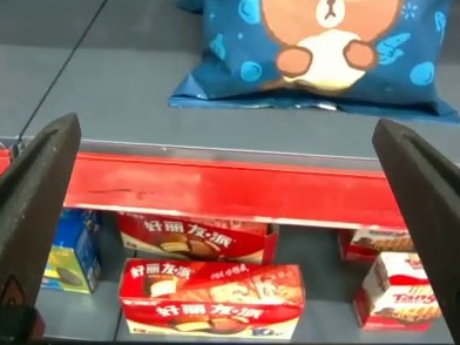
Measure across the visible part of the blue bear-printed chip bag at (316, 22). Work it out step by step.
Physical span ≈ 16.2 cm
Opposite edges: (203, 21), (445, 25)
Span in pixels = sqrt((445 - 203)^2 + (25 - 21)^2) = 242 px
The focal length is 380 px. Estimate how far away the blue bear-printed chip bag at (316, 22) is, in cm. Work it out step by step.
Distance from the camera = focal length * physical span / span in pixels = 380 * 16.2 / 242 = 25.4 cm
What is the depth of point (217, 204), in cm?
26.4
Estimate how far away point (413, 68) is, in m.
0.253
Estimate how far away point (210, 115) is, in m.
0.281
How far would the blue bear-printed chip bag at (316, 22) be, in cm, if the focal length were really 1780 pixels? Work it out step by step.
Distance from the camera = focal length * physical span / span in pixels = 1780 * 16.2 / 242 = 119.2 cm
